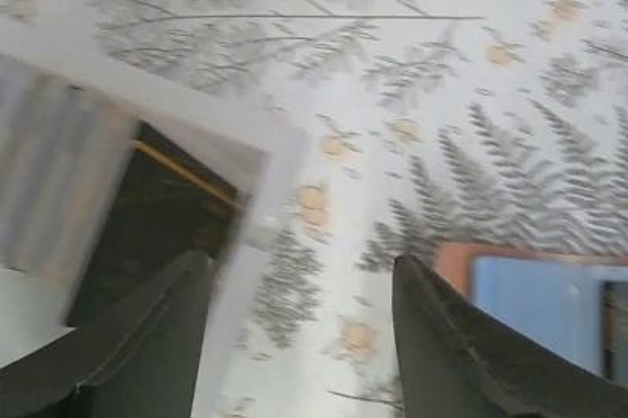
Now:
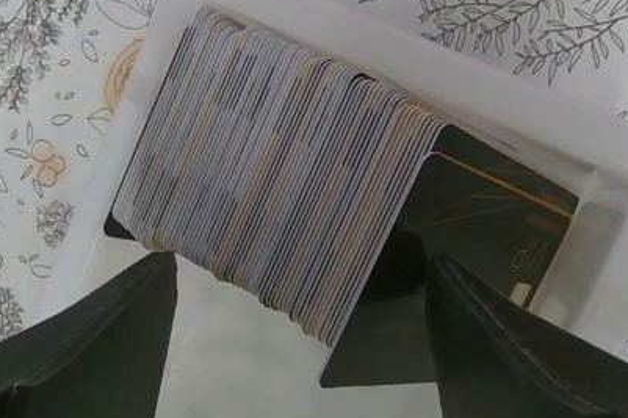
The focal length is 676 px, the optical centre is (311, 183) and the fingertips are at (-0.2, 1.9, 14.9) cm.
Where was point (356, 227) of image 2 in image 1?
[79, 197]
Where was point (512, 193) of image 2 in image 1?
[190, 181]
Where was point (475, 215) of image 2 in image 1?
[164, 198]
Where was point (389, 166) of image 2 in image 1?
[102, 151]
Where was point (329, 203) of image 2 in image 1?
[57, 181]
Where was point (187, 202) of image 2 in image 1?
out of view
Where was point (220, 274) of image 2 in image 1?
out of view
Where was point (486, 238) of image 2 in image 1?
[174, 218]
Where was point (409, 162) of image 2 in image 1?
[116, 148]
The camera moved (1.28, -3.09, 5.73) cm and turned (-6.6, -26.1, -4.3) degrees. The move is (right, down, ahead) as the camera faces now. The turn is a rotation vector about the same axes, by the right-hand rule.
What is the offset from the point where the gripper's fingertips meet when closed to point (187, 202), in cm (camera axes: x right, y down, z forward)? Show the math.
In image 1: out of view, so can't triangulate
Depth by eye ≈ 14.9 cm
Right of the camera = (x - centre x) * depth / focal length = (187 - 311) * 14.9 / 676 = -2.7 cm
Down from the camera = (y - centre y) * depth / focal length = (202 - 183) * 14.9 / 676 = 0.4 cm
Offset = (right, down, depth) - fingertips = (-2.7, 0.4, 14.9) - (-0.2, 1.9, 14.9) = (-2.5, -1.5, 0.0) cm
Between the fingers? maybe
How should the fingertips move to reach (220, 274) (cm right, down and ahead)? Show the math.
In image 1: out of view, so can't triangulate
Depth by eye ≈ 14.7 cm
Right of the camera = (x - centre x) * depth / focal length = (220 - 311) * 14.7 / 676 = -2.0 cm
Down from the camera = (y - centre y) * depth / focal length = (274 - 183) * 14.7 / 676 = 2.0 cm
Offset = (right, down, depth) - fingertips = (-2.0, 2.0, 14.7) - (-0.2, 1.9, 14.9) = (-1.8, 0.1, -0.2) cm
Between the fingers? yes
